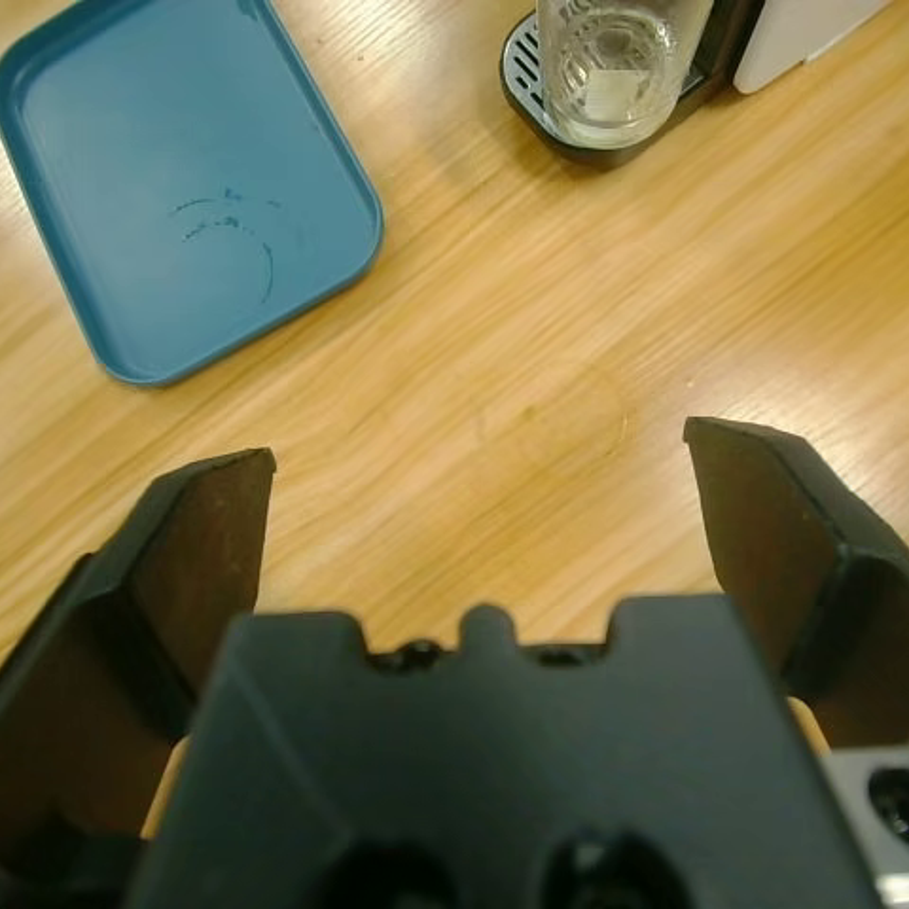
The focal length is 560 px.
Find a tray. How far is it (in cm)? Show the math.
Pixel: (188, 180)
Edge pixels: (42, 238), (316, 87)
Size in the image = √((316 - 42)² + (238 - 87)²) = 313 px
Real size ≈ 17.1 cm
Distance from the camera = focal length × real size / size in the image = 560 × 17.1 / 313 = 30.6 cm
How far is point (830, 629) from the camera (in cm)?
7.9
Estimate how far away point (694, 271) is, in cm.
28.2
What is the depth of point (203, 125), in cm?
31.1
